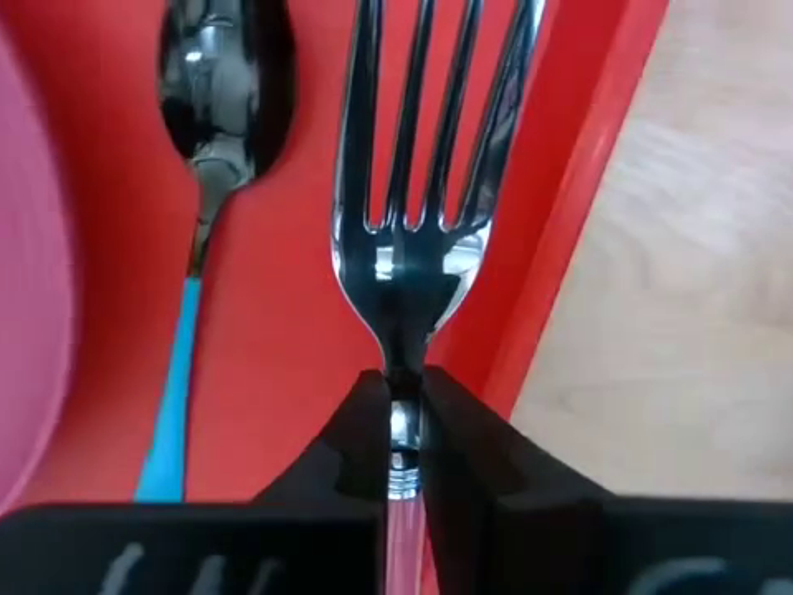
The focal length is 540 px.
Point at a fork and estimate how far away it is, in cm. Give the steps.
Position in the image: (407, 261)
Edges: (333, 223), (482, 253)
Size in the image = √((482 - 333)² + (253 - 223)²) = 152 px
Physical size ≈ 3.0 cm
Distance from the camera = focal length × physical size / size in the image = 540 × 3.0 / 152 = 10.7 cm
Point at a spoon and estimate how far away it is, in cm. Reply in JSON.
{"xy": [227, 57], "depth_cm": 14.3}
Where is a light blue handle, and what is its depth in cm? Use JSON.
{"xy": [161, 488], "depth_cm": 20.6}
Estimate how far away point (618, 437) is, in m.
0.183
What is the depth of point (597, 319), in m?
0.174
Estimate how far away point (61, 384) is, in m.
0.177
